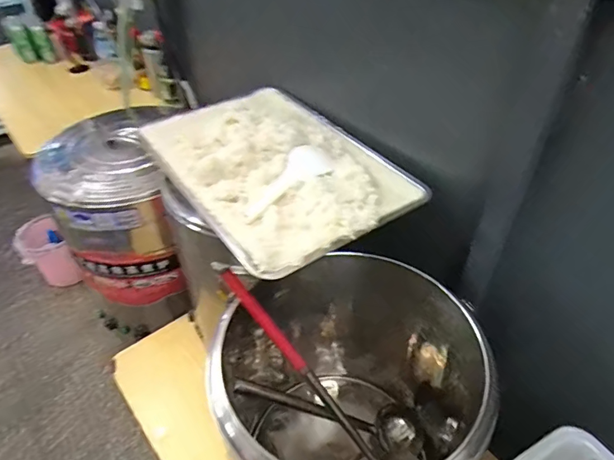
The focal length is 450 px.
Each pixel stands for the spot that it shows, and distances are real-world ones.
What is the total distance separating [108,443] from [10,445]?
359 mm

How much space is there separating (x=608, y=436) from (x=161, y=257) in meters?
1.166

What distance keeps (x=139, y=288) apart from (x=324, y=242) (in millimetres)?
903

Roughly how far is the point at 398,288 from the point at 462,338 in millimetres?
198

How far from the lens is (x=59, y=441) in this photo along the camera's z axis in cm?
153.8

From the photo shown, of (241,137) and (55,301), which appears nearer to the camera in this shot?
(241,137)

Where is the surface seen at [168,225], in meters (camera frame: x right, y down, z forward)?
(-0.395, -0.014, 1.277)

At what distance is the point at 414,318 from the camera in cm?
110.1

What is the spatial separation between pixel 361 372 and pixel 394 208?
1.635 feet

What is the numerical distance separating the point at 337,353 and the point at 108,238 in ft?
2.379

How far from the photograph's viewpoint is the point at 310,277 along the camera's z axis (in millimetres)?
1008

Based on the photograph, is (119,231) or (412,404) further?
(119,231)

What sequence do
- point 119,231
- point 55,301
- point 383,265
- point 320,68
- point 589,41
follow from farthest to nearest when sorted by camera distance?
point 55,301, point 320,68, point 119,231, point 383,265, point 589,41

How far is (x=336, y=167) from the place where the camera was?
0.891 meters

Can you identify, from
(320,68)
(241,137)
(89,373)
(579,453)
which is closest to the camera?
(579,453)

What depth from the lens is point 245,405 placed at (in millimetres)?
1054

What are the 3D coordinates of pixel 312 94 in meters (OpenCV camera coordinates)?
(0.019, -0.453, 1.493)

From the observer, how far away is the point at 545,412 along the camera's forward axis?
2.996ft

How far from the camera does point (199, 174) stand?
851 mm

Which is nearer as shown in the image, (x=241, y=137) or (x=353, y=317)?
(x=241, y=137)

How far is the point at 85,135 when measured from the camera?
151.1cm

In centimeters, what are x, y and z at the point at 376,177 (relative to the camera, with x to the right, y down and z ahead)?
(13.8, -10.3, 88.2)

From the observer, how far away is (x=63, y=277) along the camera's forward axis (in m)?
2.022
